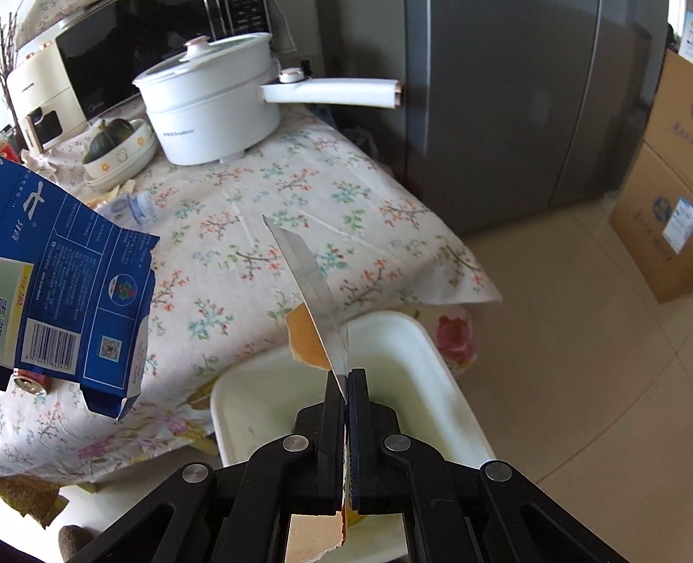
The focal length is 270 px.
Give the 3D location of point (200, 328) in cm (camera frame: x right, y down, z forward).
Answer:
(-13.5, 3.5, 26.2)

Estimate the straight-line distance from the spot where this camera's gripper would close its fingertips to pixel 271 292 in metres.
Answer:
0.170

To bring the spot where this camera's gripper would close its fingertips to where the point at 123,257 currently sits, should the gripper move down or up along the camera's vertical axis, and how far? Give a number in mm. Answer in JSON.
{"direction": "up", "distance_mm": 60}

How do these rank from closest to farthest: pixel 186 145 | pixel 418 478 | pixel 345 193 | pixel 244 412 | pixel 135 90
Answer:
pixel 418 478
pixel 244 412
pixel 345 193
pixel 186 145
pixel 135 90

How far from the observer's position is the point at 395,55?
1.355 feet

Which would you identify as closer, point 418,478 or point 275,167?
point 418,478

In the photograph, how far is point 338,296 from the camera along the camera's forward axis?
273mm

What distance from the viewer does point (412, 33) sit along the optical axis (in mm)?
340

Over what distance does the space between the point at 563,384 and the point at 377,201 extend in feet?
1.588

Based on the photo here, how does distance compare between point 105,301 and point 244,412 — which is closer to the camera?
point 105,301

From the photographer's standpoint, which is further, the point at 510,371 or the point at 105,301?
the point at 510,371

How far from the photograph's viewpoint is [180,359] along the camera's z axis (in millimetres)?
243

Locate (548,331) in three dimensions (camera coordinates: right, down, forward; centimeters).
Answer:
(40.8, 8.3, 52.9)

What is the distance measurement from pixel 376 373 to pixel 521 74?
1.852 ft

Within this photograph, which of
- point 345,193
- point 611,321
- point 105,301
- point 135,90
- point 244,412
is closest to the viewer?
point 105,301

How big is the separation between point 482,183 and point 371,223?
1.247ft

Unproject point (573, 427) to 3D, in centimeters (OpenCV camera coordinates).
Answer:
(41.3, 25.0, 41.3)

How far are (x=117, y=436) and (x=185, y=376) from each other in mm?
163

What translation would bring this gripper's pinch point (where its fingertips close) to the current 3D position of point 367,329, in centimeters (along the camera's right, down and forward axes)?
(2.0, 0.4, 18.8)

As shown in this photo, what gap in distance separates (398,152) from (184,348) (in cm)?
51.2

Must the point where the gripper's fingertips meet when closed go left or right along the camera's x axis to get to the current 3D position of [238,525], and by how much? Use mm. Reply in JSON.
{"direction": "left", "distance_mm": 23}

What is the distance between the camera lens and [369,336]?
1.076 feet

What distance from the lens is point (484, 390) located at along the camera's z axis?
481 mm

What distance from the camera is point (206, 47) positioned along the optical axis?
34.3cm

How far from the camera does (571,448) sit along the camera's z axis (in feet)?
1.284

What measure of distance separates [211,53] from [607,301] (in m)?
0.969

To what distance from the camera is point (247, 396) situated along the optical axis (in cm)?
31.1
